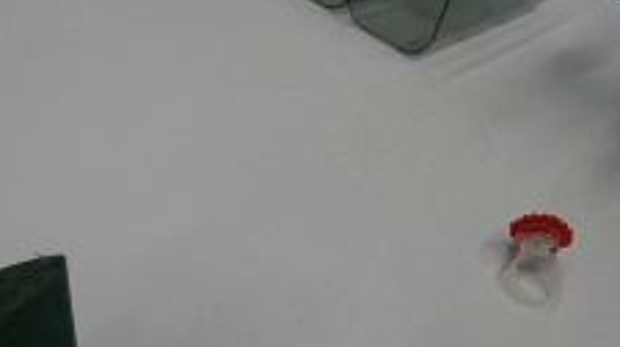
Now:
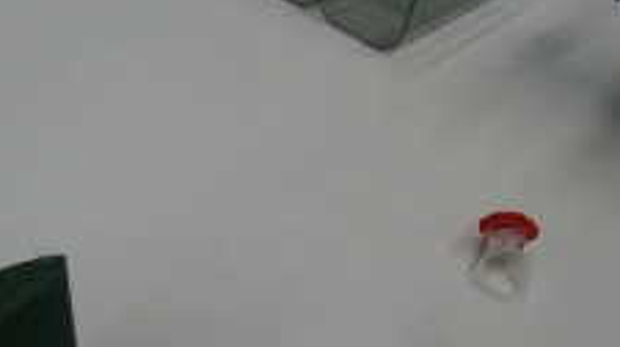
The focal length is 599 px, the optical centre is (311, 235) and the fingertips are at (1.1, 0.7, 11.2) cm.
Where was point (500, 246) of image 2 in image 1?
[532, 250]
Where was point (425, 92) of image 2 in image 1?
[453, 99]
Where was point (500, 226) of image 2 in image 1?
[532, 230]
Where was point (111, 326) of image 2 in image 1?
[112, 325]
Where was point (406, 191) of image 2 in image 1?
[433, 193]
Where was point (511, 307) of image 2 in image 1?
[542, 312]
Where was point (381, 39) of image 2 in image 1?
[410, 45]
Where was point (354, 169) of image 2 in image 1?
[379, 169]
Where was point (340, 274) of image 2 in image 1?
[364, 271]
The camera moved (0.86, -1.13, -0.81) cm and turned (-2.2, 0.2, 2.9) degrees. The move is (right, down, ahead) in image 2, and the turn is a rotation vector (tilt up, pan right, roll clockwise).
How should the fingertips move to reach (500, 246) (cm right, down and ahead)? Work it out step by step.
In image 1: (532, 250)
Lens distortion: small
With the camera's turn undone = (532, 250) rotated by (2.2, -0.2, -2.9) degrees = (530, 216)
Disparity in x = 530 - 500 = 30 px
Pixels from centre = 530 - 311 = 219 px
Depth = (focal length * move right - pixels from centre * move ahead) / disparity = (599 * 0.86 - 219 * (-0.81)) / 30 = (515.14 - (-177.39)) / 30 = 692.53 / 30 = 23.1 cm
Right of the camera = (x - centre x) * depth / focal length = (500 - 311) * 23.1 / 599 = 7.3 cm
Down from the camera = (y - centre y) * depth / focal length = (246 - 235) * 23.1 / 599 = 0.4 cm
From the fingertips = (right, down, depth) - fingertips = (7.3, 0.4, 23.1) - (1.1, 0.7, 11.2) = (6.2, -0.3, 11.9) cm
Would closing now pinch that exact spot? no
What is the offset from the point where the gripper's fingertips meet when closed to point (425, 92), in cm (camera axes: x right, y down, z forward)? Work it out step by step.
In image 1: (453, 99)
Lens distortion: small
With the camera's turn undone = (453, 99) rotated by (2.2, -0.2, -2.9) degrees = (444, 68)
Disparity in y = 68 - 92 = -24 px
Pixels from centre = 68 - 235 = -167 px
Depth = (focal length * move down - pixels from centre * move ahead) / disparity = (599 * (-1.13) - (-167) * (-0.81)) / (-24) = (-676.87 - 135.27) / (-24) = -812.14 / (-24) = 33.8 cm
Right of the camera = (x - centre x) * depth / focal length = (425 - 311) * 33.8 / 599 = 6.4 cm
Down from the camera = (y - centre y) * depth / focal length = (92 - 235) * 33.8 / 599 = -8.1 cm
From the fingertips = (right, down, depth) - fingertips = (6.4, -8.1, 33.8) - (1.1, 0.7, 11.2) = (5.3, -8.8, 22.6) cm
Would closing now pinch that exact spot? no
